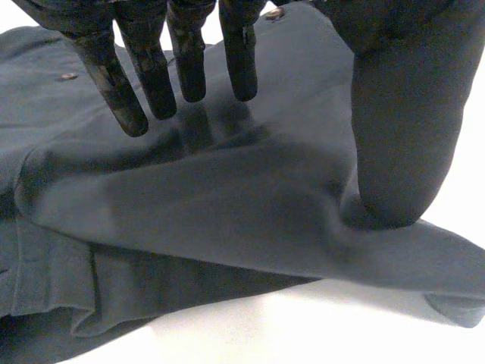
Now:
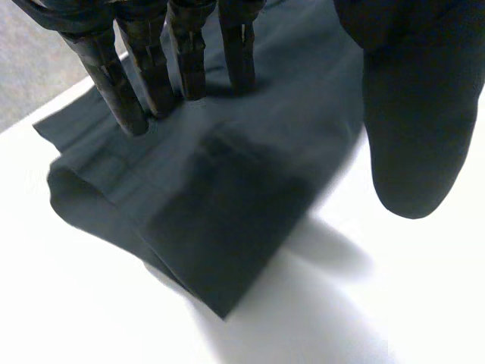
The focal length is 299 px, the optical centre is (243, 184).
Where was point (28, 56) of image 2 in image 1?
out of view
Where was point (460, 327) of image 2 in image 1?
out of view
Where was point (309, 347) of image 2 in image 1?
out of view
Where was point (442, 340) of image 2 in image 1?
out of view
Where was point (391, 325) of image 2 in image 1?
out of view
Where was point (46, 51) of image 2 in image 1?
out of view
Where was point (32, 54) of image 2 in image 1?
out of view
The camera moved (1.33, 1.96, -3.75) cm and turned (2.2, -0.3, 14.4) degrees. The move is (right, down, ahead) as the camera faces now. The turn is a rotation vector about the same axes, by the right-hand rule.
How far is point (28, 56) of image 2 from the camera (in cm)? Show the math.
Same point in image 1: out of view, so can't triangulate
Estimated depth: about 61.3 cm
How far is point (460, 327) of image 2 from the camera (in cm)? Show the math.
Same point in image 1: out of view, so can't triangulate
Estimated depth: about 24.7 cm
